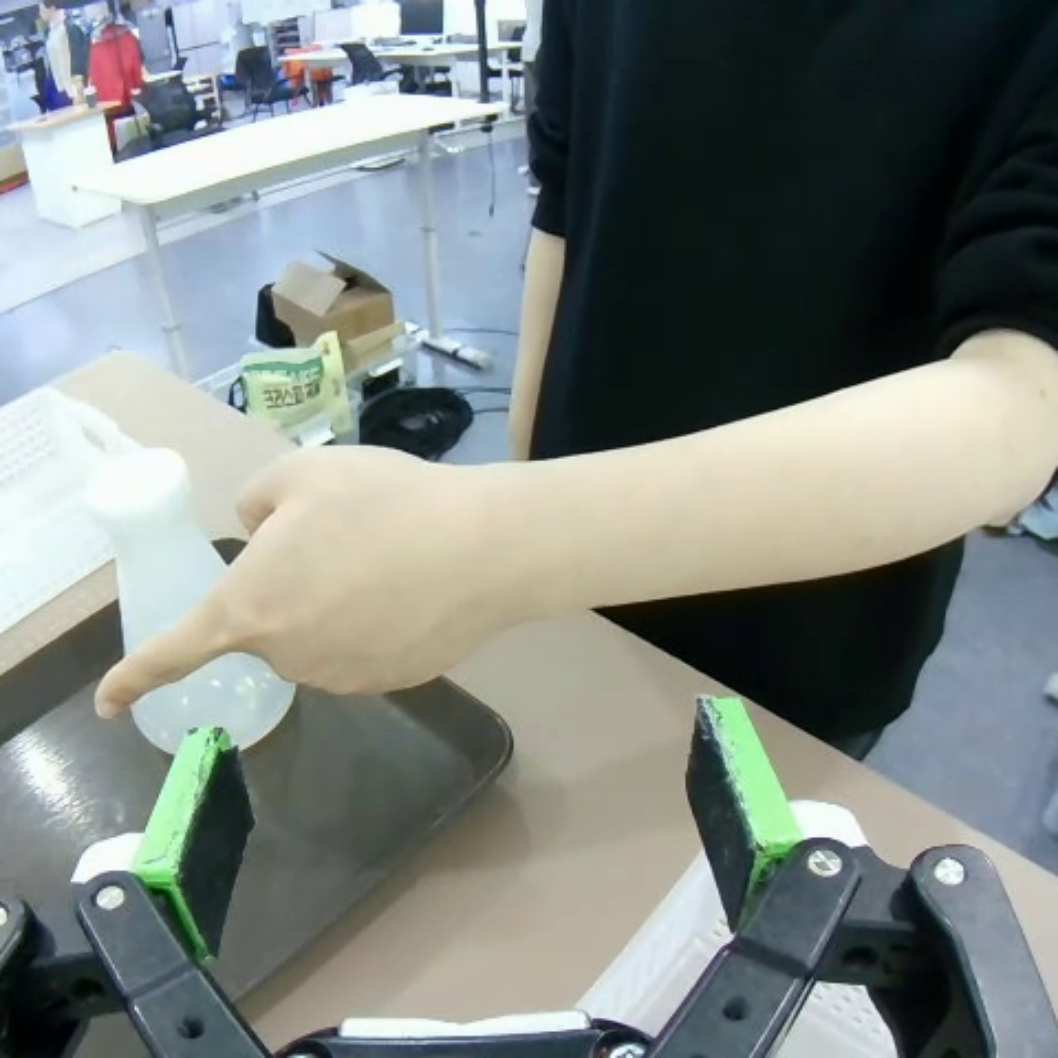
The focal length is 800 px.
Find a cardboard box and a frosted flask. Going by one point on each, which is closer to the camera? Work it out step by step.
Cardboard box: at (342, 298), depth ≈ 223.6 cm
Frosted flask: at (170, 567), depth ≈ 37.7 cm
Comparison: 37.7 < 223.6
Closer to the camera: frosted flask
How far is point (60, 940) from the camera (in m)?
0.087
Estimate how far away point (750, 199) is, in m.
0.354
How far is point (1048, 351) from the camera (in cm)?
25.3
